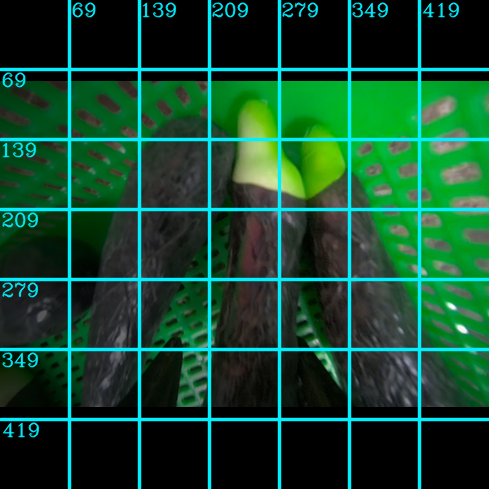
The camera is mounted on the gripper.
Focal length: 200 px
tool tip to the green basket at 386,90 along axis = 1.4 cm
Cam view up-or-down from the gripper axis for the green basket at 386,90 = Up
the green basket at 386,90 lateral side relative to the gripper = Right
